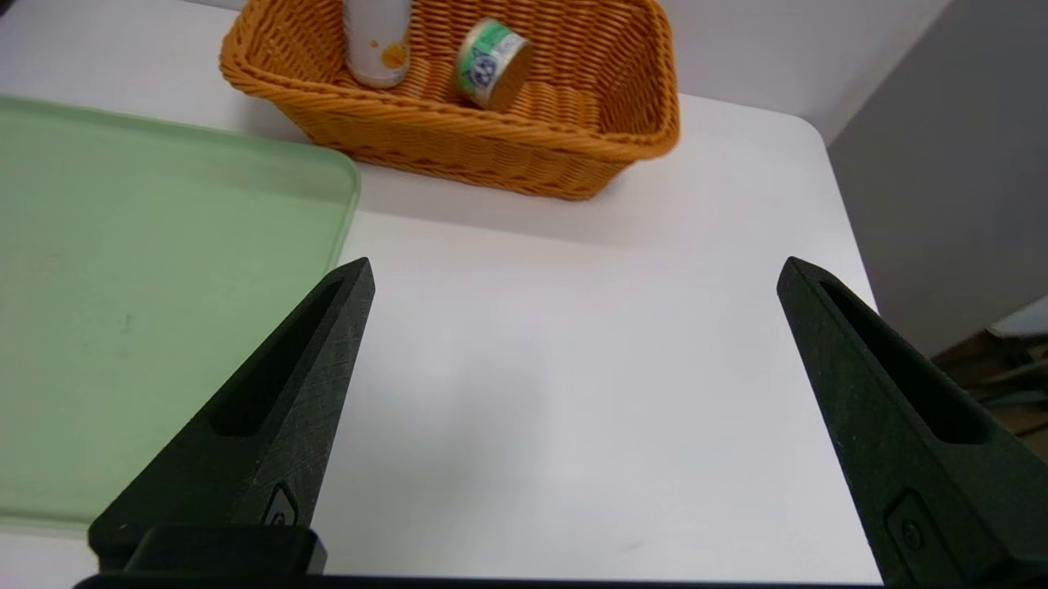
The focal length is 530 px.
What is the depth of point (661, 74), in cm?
38.1
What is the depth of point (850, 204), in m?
0.719
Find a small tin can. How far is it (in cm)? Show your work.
Position in the image: (496, 51)
Edge pixels: (470, 99), (512, 31)
Apparent size = √((512 − 470)² + (99 − 31)²) = 80 px
Physical size ≈ 5.9 cm
Depth = focal length × physical size ÷ apparent size = 530 × 5.9 ÷ 80 = 39.1 cm
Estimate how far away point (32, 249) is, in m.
0.321
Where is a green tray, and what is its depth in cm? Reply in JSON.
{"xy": [176, 222], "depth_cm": 34.7}
